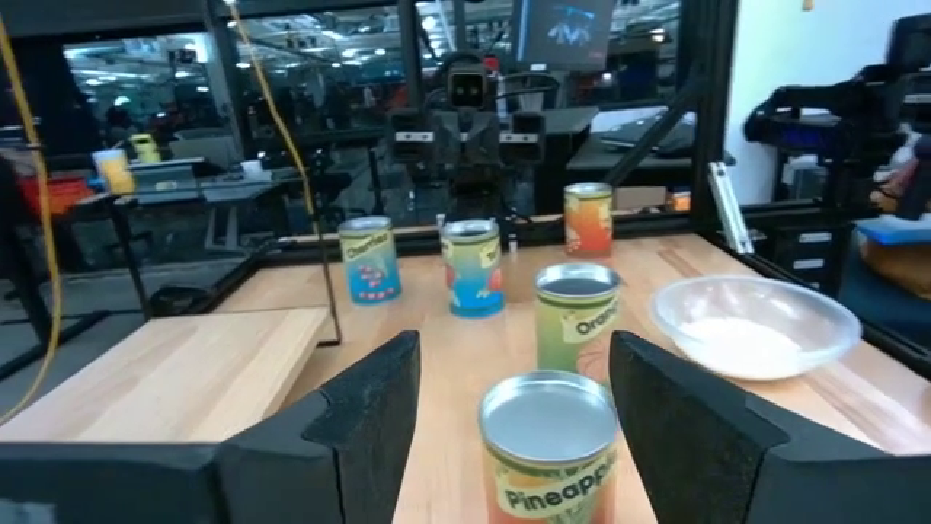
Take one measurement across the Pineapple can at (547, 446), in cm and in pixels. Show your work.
Physical span ≈ 5.7 cm
Endpoints: (485, 446), (614, 446)
Span in the image = 614 − 485 = 129 px
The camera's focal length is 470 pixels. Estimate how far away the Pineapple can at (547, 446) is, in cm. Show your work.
Distance = focal length × physical span ÷ span in the image = 470 × 5.7 ÷ 129 = 20.8 cm
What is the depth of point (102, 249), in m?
3.588
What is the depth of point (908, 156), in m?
0.711
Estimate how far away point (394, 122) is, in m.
0.564
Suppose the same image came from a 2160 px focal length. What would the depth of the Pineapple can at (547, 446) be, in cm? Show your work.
Distance = focal length × physical span ÷ span in the image = 2160 × 5.7 ÷ 129 = 95.4 cm
